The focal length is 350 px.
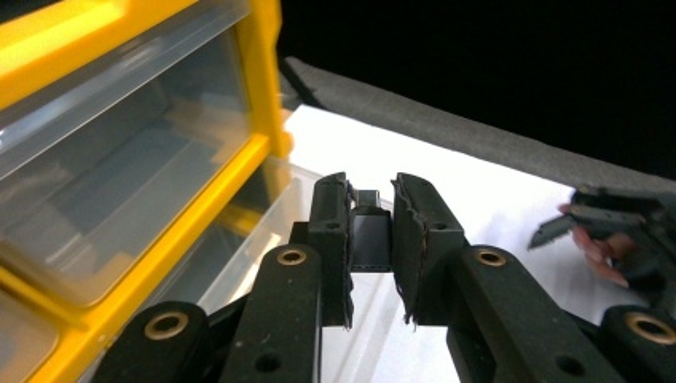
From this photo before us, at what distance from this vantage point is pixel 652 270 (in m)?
0.29

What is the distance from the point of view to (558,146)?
1332 mm

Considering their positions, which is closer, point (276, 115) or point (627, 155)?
point (276, 115)

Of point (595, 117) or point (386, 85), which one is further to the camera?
point (386, 85)

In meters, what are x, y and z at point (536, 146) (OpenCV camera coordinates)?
(0.805, -0.187, 1.399)

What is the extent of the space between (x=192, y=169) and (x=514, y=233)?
15.03 inches

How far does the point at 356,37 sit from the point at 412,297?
1509mm

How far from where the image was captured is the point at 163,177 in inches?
5.69

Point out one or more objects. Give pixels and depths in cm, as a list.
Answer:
- open drawer (263, 232): 19.1 cm

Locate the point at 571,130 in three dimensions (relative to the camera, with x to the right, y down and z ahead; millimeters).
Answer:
(858, -228, 1264)

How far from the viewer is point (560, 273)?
15.01 inches

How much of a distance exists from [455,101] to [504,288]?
1.48m

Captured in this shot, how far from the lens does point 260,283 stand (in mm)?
64

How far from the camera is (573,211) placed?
291mm

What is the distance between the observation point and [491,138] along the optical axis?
1.42 meters

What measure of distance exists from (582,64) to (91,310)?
1381 millimetres

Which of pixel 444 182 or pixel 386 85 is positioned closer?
pixel 444 182

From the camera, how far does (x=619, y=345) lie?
0.05m
